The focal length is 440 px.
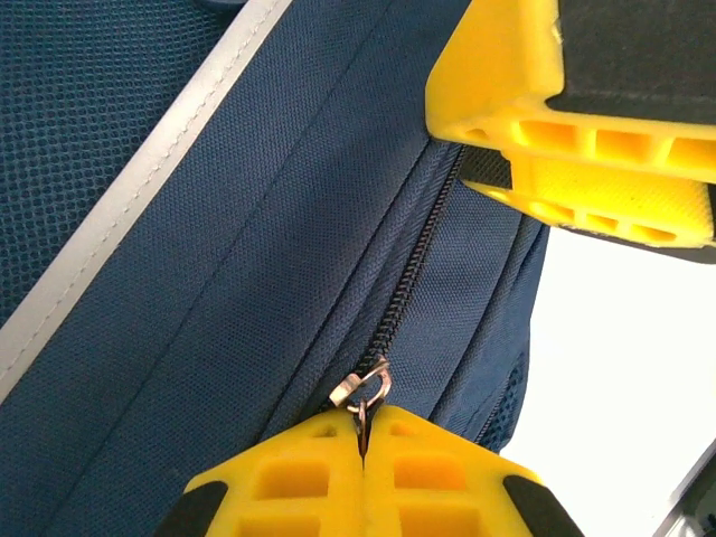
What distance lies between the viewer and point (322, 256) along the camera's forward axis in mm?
99

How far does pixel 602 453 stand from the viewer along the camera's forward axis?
0.281 m

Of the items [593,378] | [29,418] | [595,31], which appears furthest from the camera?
[593,378]

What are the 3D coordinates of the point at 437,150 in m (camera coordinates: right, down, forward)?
(0.019, -0.029, 0.107)

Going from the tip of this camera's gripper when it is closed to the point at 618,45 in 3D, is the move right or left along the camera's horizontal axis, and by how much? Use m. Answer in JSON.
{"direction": "right", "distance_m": 0.035}

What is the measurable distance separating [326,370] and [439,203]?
4.8cm

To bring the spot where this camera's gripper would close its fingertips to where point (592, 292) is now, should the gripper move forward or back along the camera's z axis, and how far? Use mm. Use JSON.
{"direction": "forward", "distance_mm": 202}

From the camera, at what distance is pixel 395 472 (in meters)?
0.067

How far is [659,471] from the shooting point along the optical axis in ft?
0.964

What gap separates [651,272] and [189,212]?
33.0cm

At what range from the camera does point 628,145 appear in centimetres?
7.5

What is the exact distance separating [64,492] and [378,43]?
13.0 cm

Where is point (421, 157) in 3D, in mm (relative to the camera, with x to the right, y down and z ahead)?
(15, -27, 107)

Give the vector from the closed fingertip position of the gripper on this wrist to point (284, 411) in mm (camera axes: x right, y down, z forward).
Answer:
(-17, -4, 0)

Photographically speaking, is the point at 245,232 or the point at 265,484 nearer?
the point at 265,484

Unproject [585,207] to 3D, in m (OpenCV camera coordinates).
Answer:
(0.054, -0.014, 0.104)

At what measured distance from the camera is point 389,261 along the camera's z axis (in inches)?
4.02

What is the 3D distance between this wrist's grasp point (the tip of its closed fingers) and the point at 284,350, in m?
0.024

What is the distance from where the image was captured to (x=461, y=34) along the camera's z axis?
88 millimetres

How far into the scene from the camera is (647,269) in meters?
0.313

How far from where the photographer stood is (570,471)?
27.2 centimetres

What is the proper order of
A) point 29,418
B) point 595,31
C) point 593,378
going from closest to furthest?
point 595,31, point 29,418, point 593,378

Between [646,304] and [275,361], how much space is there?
30.9cm

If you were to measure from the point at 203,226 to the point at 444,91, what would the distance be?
0.061 metres

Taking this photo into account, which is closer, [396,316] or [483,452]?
[483,452]

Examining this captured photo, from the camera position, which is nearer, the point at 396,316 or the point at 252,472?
the point at 252,472

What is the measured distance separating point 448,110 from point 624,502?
0.306m
